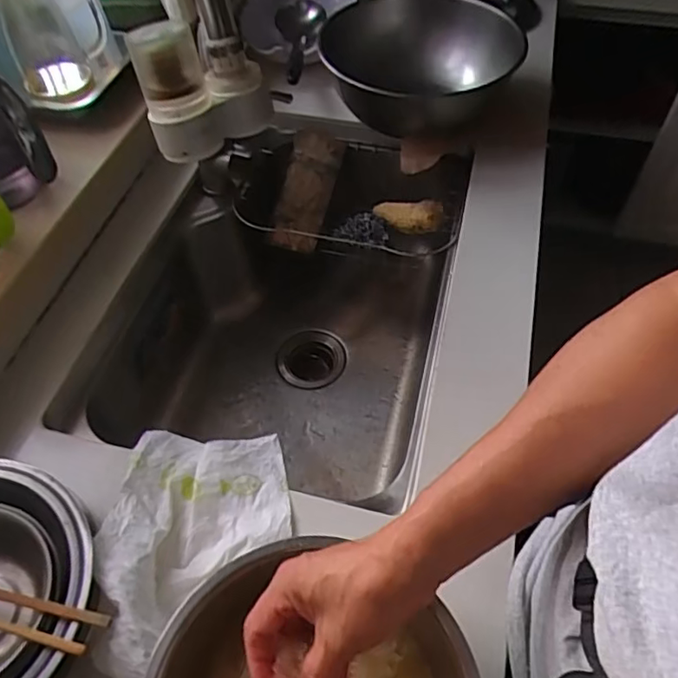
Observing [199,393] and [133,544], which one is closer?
[133,544]

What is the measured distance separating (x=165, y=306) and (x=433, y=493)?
569mm

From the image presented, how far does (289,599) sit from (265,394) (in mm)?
511

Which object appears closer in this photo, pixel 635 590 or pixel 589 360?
pixel 635 590

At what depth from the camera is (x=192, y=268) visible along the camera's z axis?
0.85m

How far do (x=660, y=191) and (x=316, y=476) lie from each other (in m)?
1.33

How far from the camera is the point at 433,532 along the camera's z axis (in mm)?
349

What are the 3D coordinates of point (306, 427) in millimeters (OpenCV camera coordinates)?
(-47, 128, 842)

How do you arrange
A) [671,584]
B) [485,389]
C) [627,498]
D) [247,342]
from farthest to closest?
[247,342], [485,389], [627,498], [671,584]

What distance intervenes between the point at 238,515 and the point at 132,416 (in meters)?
0.26

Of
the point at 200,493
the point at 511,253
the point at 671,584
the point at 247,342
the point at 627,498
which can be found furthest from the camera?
the point at 247,342

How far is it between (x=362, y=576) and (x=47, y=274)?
52.4cm

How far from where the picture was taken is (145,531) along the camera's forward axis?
505 millimetres

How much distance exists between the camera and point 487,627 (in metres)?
0.48

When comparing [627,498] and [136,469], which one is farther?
[136,469]

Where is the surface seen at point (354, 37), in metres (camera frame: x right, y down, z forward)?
(0.026, -0.511, 0.990)

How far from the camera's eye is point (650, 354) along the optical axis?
1.072 ft

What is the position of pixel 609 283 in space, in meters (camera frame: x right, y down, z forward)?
(0.746, -0.152, 1.606)

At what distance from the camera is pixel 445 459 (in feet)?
2.00

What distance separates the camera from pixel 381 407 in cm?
85.6

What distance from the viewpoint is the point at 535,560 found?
0.46 m

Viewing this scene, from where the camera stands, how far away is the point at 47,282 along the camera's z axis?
67.6cm

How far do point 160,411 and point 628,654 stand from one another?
63.1 cm
